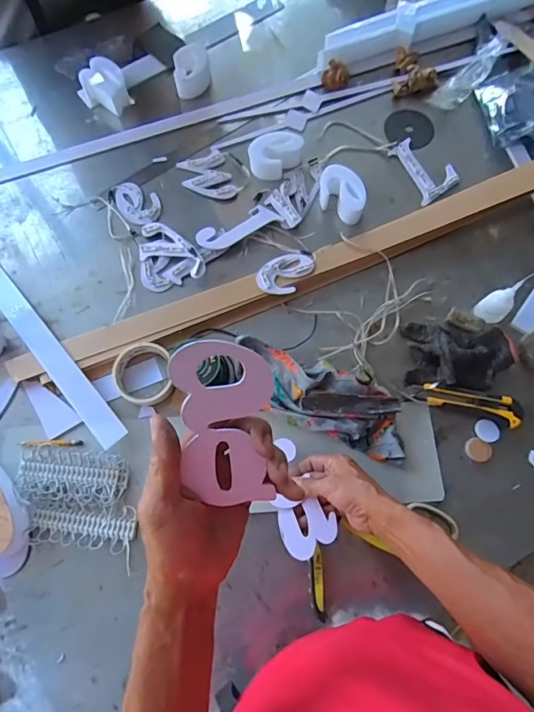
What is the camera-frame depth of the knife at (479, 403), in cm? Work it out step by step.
Edges: (422, 387), (523, 416)
True size parallel to the image plane ≈ 15.1 cm
Apparent size = sqrt((523 - 422)^2 + (416 - 387)^2) = 105 px
Focal length ≈ 460 px
Depth = focal length * true size / apparent size = 460 * 15.1 / 105 = 66.2 cm
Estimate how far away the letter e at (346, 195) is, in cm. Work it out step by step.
Edges: (344, 166), (344, 224)
True size parallel to the image plane ≈ 9.8 cm
Apparent size = 224 - 166 = 58 px
Depth = focal length * true size / apparent size = 460 * 9.8 / 58 = 77.7 cm
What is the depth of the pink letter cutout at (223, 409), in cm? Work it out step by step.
Edges: (216, 339), (236, 505)
True size parallel to the image plane ≈ 12.0 cm
Apparent size = sqrt((236 - 216)^2 + (505 - 339)^2) = 167 px
Depth = focal length * true size / apparent size = 460 * 12.0 / 167 = 33.1 cm
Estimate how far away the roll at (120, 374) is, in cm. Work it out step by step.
Edges: (142, 342), (142, 407)
True size parallel to the image plane ≈ 9.4 cm
Apparent size = 407 - 342 = 65 px
Depth = focal length * true size / apparent size = 460 * 9.4 / 65 = 66.5 cm
